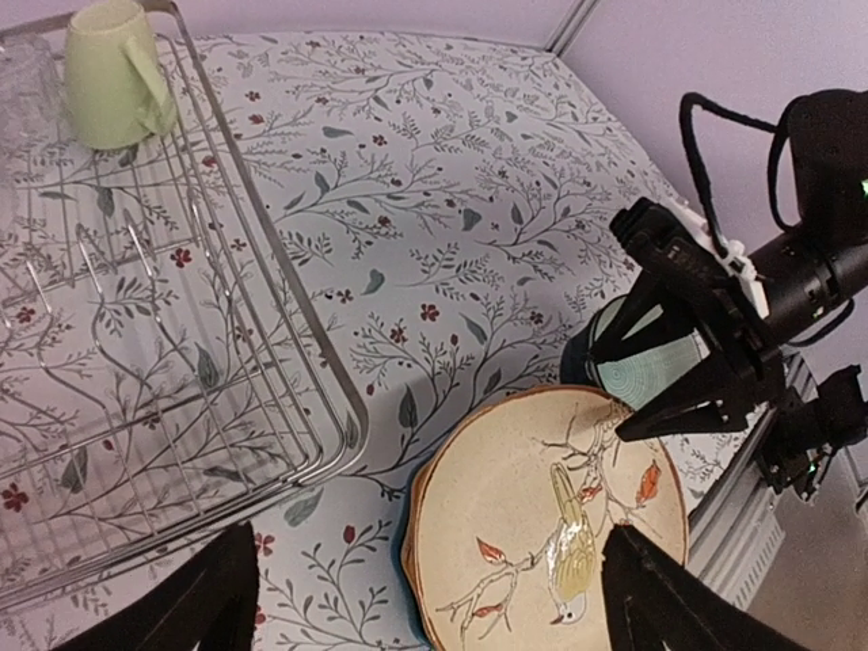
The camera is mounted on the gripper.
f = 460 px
Question: Annotating this image, I draw a line starting at the gripper and ending at the pale yellow-green mug. Does it head right or left? Format: JSON
Answer: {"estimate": "left"}

Question: To move the pale yellow-green mug farther from the middle of the picture, which way would it have to go, right or left? Format: JSON
Answer: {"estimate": "left"}

